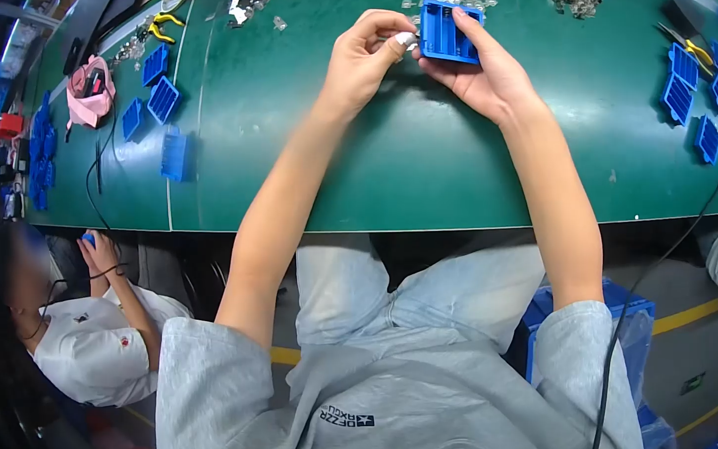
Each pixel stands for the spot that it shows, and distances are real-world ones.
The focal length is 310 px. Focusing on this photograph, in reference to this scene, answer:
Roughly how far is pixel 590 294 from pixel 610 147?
202mm

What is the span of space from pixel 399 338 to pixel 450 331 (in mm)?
84

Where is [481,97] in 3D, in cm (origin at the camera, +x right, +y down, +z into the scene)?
(12.3, -13.3, 27.9)

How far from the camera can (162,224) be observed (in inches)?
17.96

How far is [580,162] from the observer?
11.97 inches

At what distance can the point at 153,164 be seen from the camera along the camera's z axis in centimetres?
45.2

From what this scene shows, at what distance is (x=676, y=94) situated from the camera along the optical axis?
0.227 meters

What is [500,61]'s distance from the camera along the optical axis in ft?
0.789

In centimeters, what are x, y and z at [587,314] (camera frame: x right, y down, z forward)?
(23.6, 10.3, 24.7)

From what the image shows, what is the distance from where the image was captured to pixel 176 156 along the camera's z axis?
41.8 centimetres

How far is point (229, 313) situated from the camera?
0.305 metres

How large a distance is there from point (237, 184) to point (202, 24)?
0.998ft

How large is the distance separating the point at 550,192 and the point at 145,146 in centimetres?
64.4

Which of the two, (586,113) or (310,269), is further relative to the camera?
(310,269)

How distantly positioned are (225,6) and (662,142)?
74.4cm

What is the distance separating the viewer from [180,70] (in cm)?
42.3

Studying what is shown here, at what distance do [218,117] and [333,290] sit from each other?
33.5cm

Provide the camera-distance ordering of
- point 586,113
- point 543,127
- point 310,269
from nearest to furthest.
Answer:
point 543,127 < point 586,113 < point 310,269

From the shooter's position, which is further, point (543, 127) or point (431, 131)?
point (431, 131)

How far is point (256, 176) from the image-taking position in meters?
0.409

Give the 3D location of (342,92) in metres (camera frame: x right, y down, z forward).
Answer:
(-0.021, -0.130, 0.284)

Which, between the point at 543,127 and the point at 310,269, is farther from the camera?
the point at 310,269

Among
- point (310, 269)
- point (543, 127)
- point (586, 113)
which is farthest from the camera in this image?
point (310, 269)
